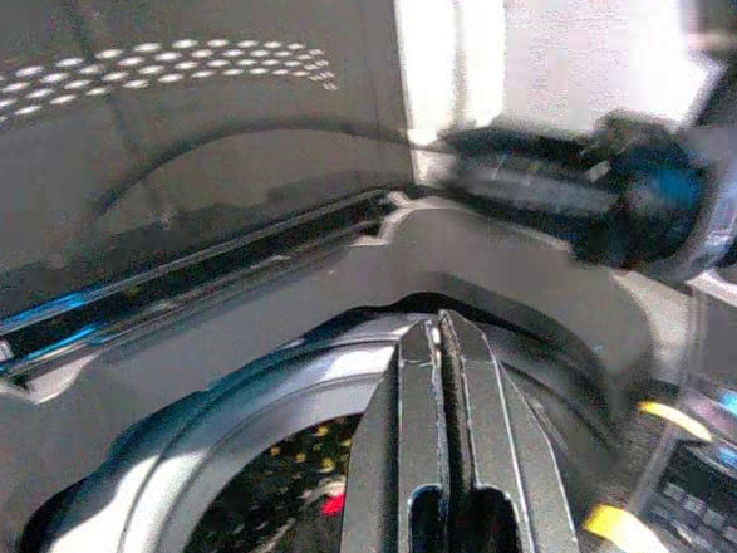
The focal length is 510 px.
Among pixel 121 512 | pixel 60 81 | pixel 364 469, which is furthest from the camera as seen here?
pixel 121 512

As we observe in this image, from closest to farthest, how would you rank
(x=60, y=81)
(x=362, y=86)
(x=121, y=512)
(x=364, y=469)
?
(x=364, y=469) → (x=60, y=81) → (x=121, y=512) → (x=362, y=86)

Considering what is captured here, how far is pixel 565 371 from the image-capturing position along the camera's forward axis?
0.456 metres

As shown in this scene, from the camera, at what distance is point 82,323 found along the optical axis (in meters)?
0.356

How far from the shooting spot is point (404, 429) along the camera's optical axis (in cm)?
7.8

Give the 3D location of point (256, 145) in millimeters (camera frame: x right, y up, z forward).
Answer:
(-94, 111, 431)

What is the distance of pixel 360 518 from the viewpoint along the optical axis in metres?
0.069

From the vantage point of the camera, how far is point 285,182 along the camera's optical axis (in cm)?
46.4

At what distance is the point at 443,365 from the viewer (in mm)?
90

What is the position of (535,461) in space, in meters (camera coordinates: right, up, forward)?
(0.023, -0.026, 0.071)

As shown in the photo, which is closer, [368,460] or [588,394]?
[368,460]

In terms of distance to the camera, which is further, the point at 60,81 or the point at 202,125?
the point at 202,125

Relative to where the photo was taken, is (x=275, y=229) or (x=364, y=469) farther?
(x=275, y=229)

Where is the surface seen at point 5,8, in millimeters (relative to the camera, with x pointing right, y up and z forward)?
(-204, 151, 287)

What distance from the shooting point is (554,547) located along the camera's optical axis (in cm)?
6.3

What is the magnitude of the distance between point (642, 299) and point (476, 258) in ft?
0.503

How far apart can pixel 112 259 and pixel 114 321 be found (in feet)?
0.151

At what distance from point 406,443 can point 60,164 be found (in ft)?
1.126

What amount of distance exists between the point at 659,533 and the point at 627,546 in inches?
0.61

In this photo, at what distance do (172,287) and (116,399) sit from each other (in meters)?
0.089

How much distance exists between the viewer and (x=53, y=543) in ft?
1.148

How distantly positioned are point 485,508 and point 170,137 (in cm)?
37.3

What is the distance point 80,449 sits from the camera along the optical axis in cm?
35.5
